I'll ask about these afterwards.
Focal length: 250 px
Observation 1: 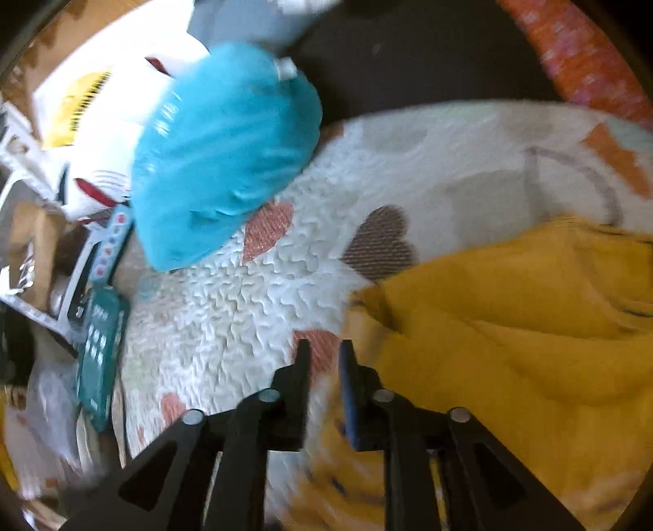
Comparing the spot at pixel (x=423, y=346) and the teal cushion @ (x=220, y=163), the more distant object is the teal cushion @ (x=220, y=163).
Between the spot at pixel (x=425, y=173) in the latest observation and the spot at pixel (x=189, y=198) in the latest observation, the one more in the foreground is the spot at pixel (x=425, y=173) in the latest observation.
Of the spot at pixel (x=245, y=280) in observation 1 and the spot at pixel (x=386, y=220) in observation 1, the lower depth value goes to the spot at pixel (x=386, y=220) in observation 1.
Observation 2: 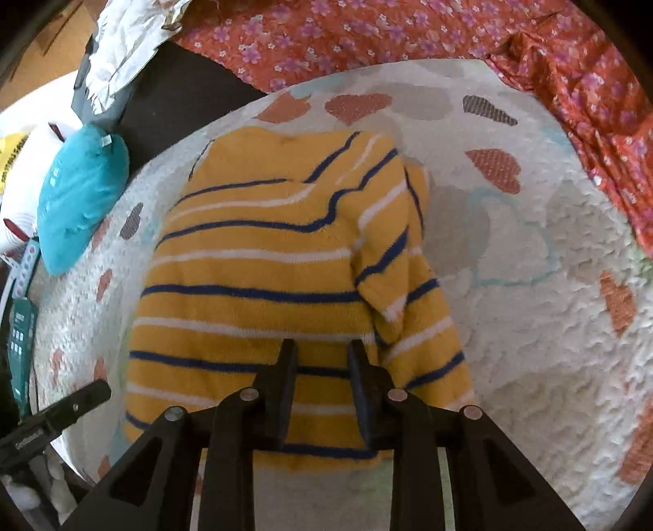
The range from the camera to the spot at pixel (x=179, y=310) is 12.2 cm.
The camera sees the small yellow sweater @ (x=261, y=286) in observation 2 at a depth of 12.2 cm.
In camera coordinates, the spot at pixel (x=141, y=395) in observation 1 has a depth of 33.3 cm.
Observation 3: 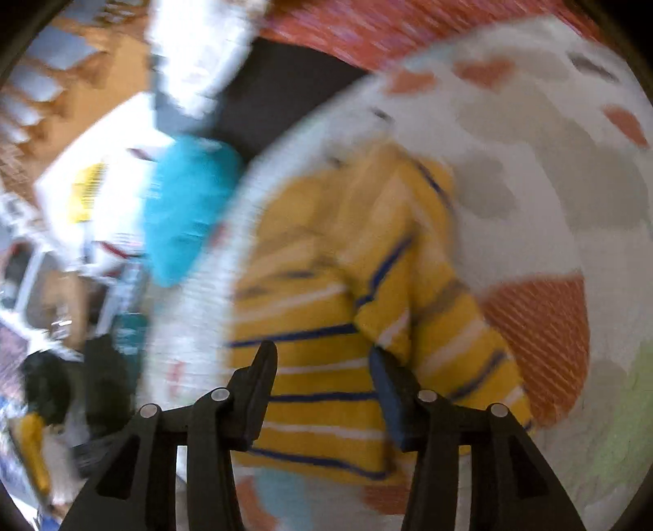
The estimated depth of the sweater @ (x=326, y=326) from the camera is 12.4 cm.
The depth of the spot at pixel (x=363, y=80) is 33.8 cm.
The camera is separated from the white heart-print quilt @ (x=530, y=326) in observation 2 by 12.1 cm.
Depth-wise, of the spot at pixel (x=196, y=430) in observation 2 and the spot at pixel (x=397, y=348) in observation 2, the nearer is the spot at pixel (x=196, y=430) in observation 2.
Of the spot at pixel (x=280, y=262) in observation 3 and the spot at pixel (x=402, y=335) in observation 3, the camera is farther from the spot at pixel (x=280, y=262) in observation 3.
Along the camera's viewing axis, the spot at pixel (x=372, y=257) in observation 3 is 12.2 cm out.
